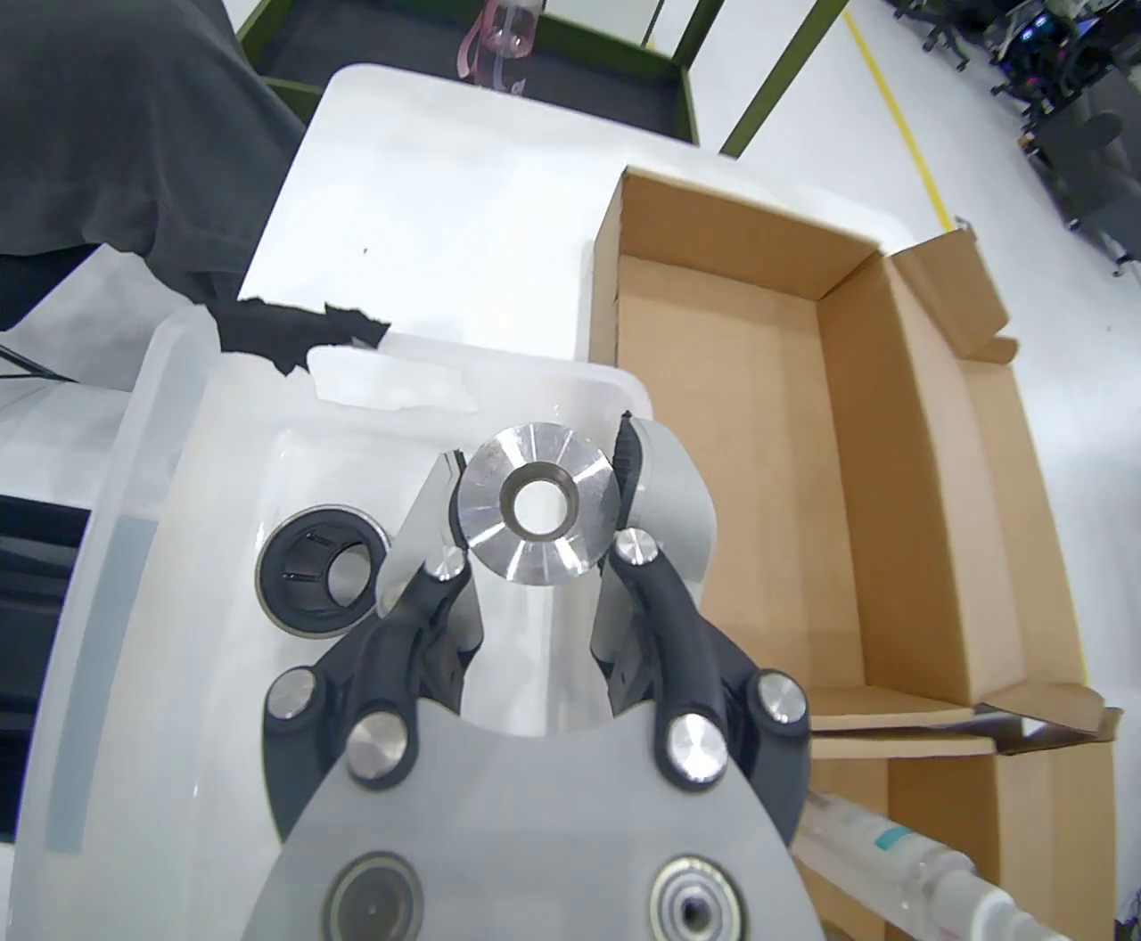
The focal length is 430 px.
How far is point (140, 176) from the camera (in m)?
0.304
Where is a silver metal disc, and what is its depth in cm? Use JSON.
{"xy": [540, 452], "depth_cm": 11.5}
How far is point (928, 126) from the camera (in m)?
1.946
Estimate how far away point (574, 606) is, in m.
0.238
